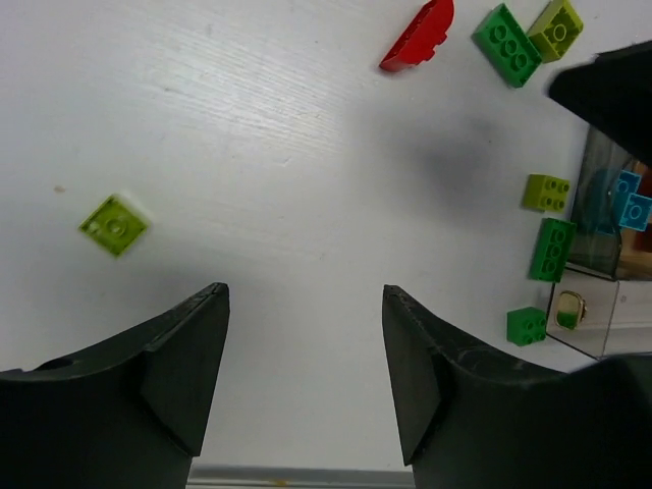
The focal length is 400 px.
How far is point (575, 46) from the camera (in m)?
0.37
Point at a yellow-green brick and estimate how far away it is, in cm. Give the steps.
Pixel: (546, 193)
Opposite edges: (525, 189), (566, 198)
Size in the image = sqrt((566 - 525)^2 + (198 - 189)^2) = 42 px
Real size ≈ 3.9 cm
Distance = focal length * real size / size in the image = 400 * 3.9 / 42 = 37.1 cm
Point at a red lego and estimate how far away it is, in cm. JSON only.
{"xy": [424, 33], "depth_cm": 29.5}
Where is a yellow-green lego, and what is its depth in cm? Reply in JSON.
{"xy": [557, 28], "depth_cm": 34.3}
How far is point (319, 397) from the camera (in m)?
0.37
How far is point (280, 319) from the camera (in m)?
0.34
